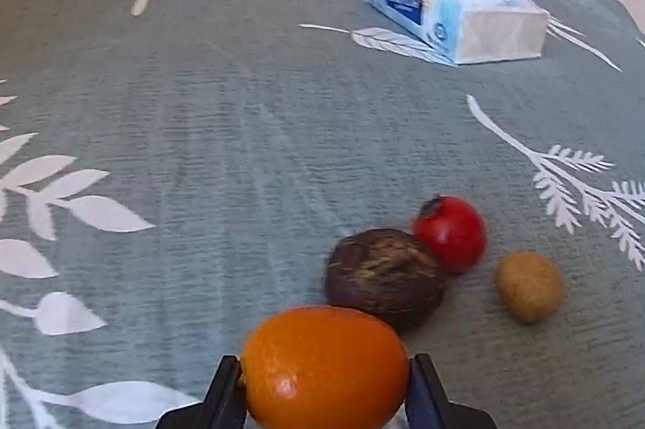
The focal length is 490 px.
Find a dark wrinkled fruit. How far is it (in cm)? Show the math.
Location: (380, 273)
Opposite edges: (330, 254), (442, 296)
Apparent size = √((442 - 330)² + (296 - 254)²) = 120 px
Actual size ≈ 4.1 cm
Depth = focal length · actual size / apparent size = 490 · 4.1 / 120 = 16.7 cm
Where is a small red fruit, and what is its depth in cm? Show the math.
Location: (447, 223)
Opposite edges: (427, 202), (478, 260)
Apparent size = √((478 - 427)² + (260 - 202)²) = 77 px
Actual size ≈ 3.0 cm
Depth = focal length · actual size / apparent size = 490 · 3.0 / 77 = 19.1 cm
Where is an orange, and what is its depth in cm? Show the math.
Location: (328, 373)
Opposite edges: (243, 376), (407, 376)
Apparent size = 407 - 243 = 164 px
Actual size ≈ 3.8 cm
Depth = focal length · actual size / apparent size = 490 · 3.8 / 164 = 11.4 cm
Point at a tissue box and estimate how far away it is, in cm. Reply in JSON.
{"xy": [442, 4], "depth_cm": 28.8}
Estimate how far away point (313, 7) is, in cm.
34.7
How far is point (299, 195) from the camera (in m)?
0.211
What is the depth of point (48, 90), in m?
0.251
